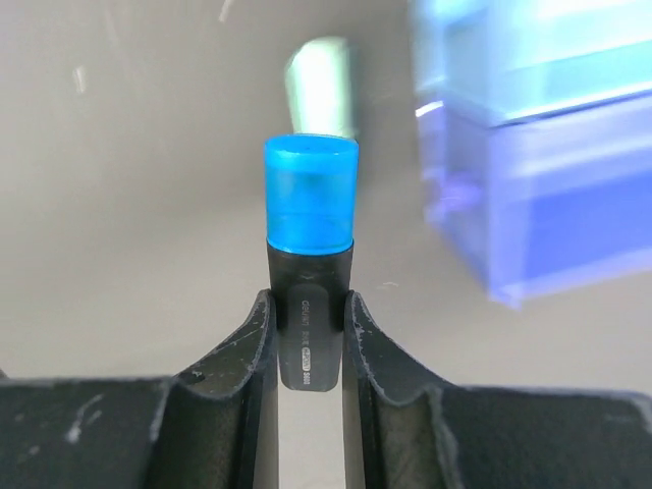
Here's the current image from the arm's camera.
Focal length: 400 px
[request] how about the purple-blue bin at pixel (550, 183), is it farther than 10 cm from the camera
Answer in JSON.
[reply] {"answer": true}
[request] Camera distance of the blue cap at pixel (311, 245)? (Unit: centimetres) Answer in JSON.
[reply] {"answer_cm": 11.8}
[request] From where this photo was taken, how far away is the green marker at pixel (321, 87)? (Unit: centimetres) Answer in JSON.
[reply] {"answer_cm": 17.5}
